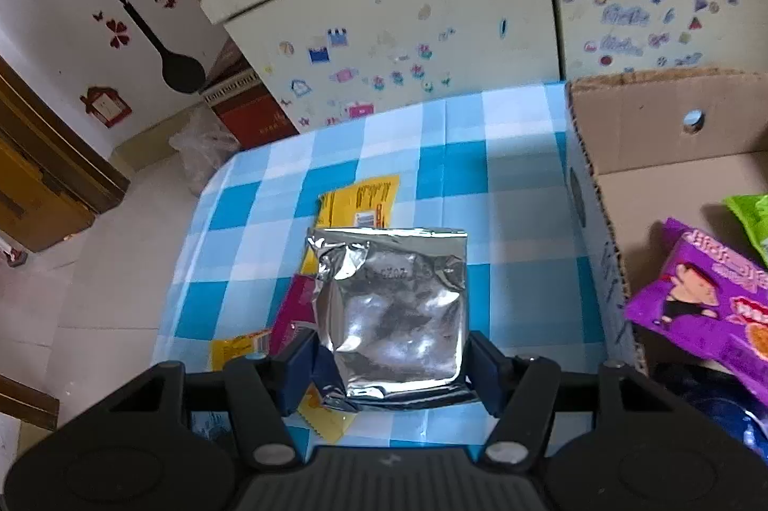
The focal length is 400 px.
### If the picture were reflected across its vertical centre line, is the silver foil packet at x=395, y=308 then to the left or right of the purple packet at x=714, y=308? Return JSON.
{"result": "right"}

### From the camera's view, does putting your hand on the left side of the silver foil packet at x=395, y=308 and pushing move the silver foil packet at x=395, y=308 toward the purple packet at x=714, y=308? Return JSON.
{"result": "yes"}

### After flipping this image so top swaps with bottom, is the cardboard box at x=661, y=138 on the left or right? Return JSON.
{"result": "right"}

